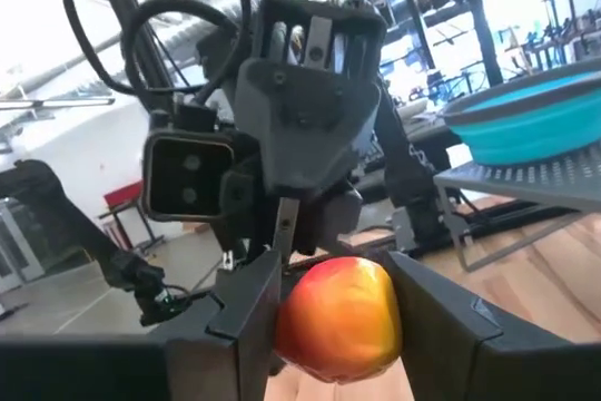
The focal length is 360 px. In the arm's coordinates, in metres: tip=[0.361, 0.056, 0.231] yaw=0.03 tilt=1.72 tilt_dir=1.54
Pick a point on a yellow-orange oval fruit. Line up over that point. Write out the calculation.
Yellow-orange oval fruit: at (338, 326)
Spot straight below the gripper: below the picture
Offset right in the picture ~ -0.005 m
Offset up in the picture ~ -0.024 m (measured in the arm's xy plane; from this camera angle, the point appears above the landing spot)
Picture right, in the arm's axes = (cos(yaw), sin(yaw)) = (cos(0.03), sin(0.03)) = (1.000, 0.030)
Picture up, in the arm's axes = (-sin(yaw), cos(yaw)) = (-0.030, 1.000)
Move = offset right * picture right + offset up * picture up = -0.005 * (1.000, 0.030) + (-0.024) * (-0.030, 1.000) = (-0.004, -0.024) m
Goal = tip + move = (0.361, 0.056) + (-0.004, -0.024) = (0.357, 0.032) m
Length of the move = sqrt((-0.004)**2 + (-0.024)**2) = 0.024 m
Lined up before moving (within 0.02 m)? 0.024 >= 0.02, so no
